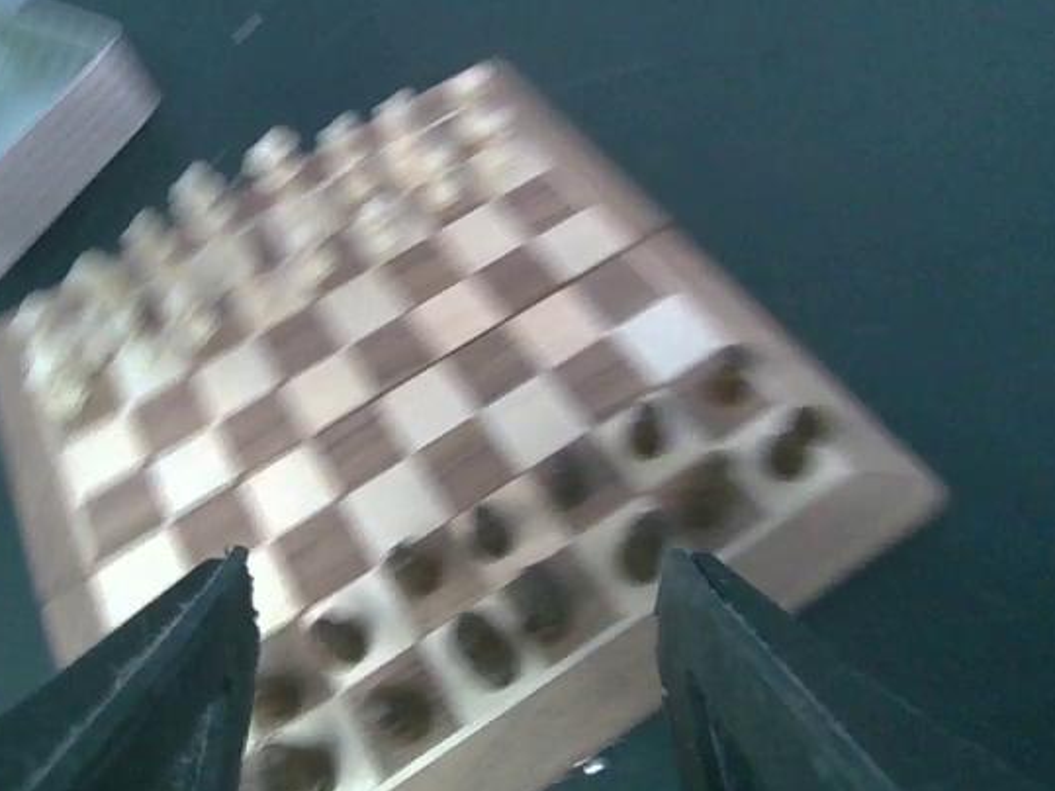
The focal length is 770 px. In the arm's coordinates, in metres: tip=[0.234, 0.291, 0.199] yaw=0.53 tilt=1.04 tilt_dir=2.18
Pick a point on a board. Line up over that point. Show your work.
Board: at (478, 353)
Spot straight below the gripper: (532, 736)
Offset right in the image ~ -0.013 m
Offset up in the image ~ 0.138 m
Image right, in the arm's axes = (cos(yaw), sin(yaw)) = (cos(0.53), sin(0.53)) = (0.863, 0.506)
Image up, in the arm's axes = (-sin(yaw), cos(yaw)) = (-0.506, 0.863)
Move = offset right * image right + offset up * image up = -0.013 * (0.863, 0.506) + 0.138 * (-0.506, 0.863) = (-0.081, 0.113) m
Goal = tip + move = (0.234, 0.291) + (-0.081, 0.113) = (0.153, 0.404) m
Distance to move = sqrt((-0.081)**2 + 0.113**2) = 0.139 m
Lined up before moving (within 0.02 m)? 0.139 >= 0.02, so no
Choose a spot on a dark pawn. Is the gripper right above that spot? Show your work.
Dark pawn: at (492, 656)
Spot straight below the gripper: (532, 736)
Offset right in the image ~ -0.011 m
Offset up in the image ~ 0.024 m
Image right, in the arm's axes = (cos(yaw), sin(yaw)) = (cos(0.53), sin(0.53)) = (0.863, 0.506)
Image up, in the arm's axes = (-sin(yaw), cos(yaw)) = (-0.506, 0.863)
Move = offset right * image right + offset up * image up = -0.011 * (0.863, 0.506) + 0.024 * (-0.506, 0.863) = (-0.022, 0.015) m
Goal = tip + move = (0.234, 0.291) + (-0.022, 0.015) = (0.212, 0.306) m
Distance to move = sqrt((-0.022)**2 + 0.015**2) = 0.027 m
Lined up (within 0.02 m)? 0.027 >= 0.02, so no
